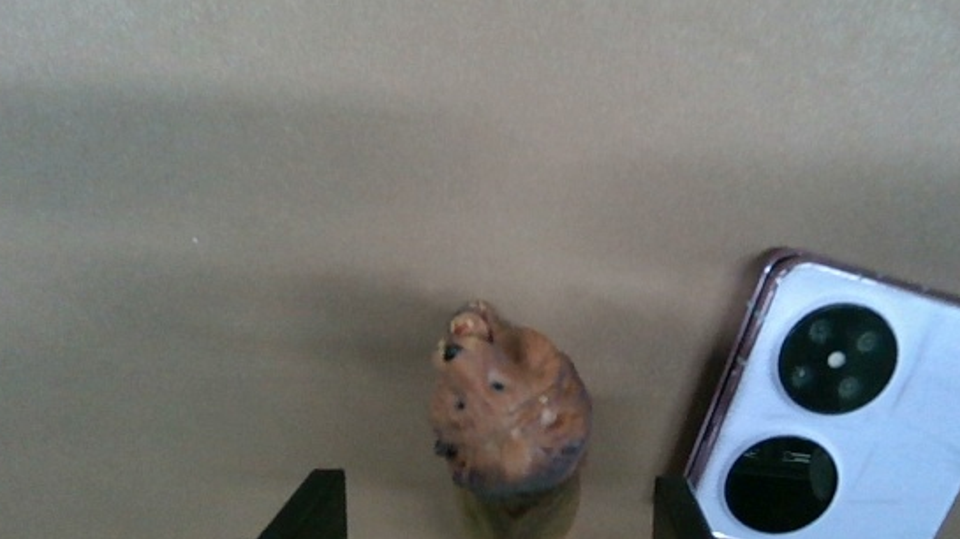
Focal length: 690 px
Q: From this vantage point, how far off is the lion statue at [508, 469] in cm?
A: Roughly 13.4 cm
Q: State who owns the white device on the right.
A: I can't tell who owns it from the photo.
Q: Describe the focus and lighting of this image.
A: The image is somewhat soft and grainy, with dim, uneven light and faint shadowy bands across the surface.
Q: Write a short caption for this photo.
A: Small animal figurine beside a phone
Q: Am I supposed to move up or down in my camera frame to point at the lion statue at [508, 469]?
A: Up
